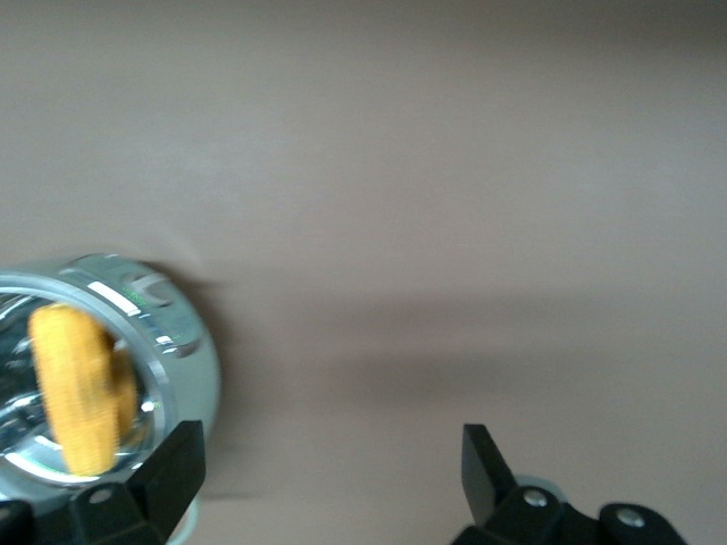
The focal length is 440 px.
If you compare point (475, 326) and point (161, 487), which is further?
point (475, 326)

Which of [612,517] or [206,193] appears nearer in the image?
[612,517]

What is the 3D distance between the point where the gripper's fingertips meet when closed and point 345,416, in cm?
32.7

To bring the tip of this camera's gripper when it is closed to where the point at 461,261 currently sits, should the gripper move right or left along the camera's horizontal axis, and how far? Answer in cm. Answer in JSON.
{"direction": "right", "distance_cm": 11.2}

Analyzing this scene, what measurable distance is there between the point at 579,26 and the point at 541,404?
406 mm

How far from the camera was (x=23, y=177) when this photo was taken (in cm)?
43.2

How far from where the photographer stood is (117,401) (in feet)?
1.276

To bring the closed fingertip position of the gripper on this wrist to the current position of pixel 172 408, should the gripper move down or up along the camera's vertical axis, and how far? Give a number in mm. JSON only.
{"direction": "down", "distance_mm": 43}

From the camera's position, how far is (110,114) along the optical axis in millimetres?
431

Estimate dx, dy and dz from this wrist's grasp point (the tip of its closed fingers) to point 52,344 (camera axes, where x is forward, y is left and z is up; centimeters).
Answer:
(18.7, 24.2, 0.3)

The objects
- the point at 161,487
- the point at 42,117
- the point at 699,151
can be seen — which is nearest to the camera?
the point at 161,487

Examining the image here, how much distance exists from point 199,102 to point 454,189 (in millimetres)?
273

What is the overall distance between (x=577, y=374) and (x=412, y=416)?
191 millimetres

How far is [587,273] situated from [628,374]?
128 mm

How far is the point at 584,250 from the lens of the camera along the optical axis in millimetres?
476

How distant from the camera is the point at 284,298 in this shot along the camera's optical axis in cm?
46.0

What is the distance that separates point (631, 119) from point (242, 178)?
0.414 m

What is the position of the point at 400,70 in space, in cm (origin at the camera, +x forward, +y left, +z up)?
(44.5, -3.5, 20.7)

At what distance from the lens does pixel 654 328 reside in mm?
490

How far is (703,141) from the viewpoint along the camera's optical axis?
1.551ft

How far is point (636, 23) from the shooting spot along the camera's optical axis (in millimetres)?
455

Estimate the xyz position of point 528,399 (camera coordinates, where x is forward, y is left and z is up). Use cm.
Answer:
(48.9, -18.1, -13.9)

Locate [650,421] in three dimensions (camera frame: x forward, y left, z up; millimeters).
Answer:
(501, -327, -170)

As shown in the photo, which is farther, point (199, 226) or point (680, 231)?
point (680, 231)

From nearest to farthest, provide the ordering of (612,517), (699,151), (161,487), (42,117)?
(612,517)
(161,487)
(42,117)
(699,151)

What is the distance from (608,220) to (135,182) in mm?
497

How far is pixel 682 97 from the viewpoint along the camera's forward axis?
1.529 feet
